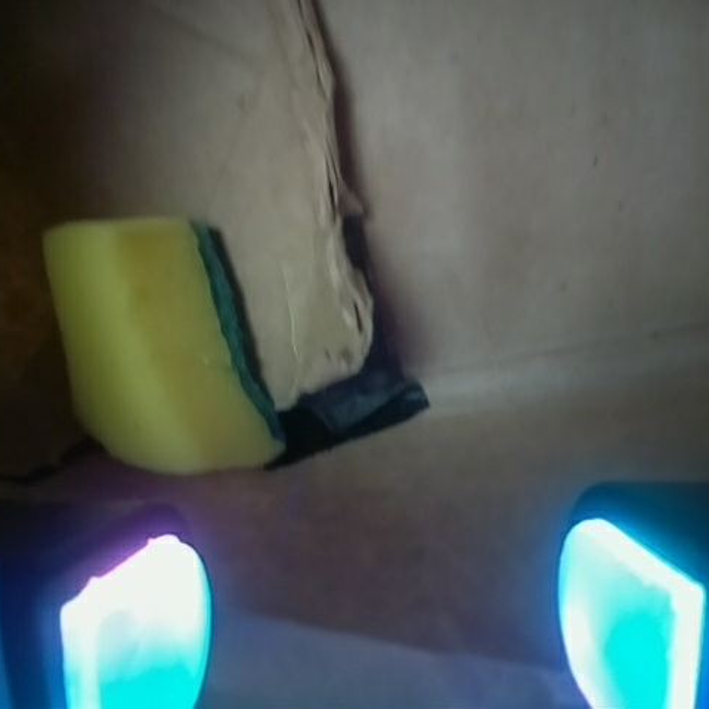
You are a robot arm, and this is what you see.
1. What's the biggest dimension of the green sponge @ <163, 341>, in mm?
59 millimetres.
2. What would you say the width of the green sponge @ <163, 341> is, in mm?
42 millimetres.
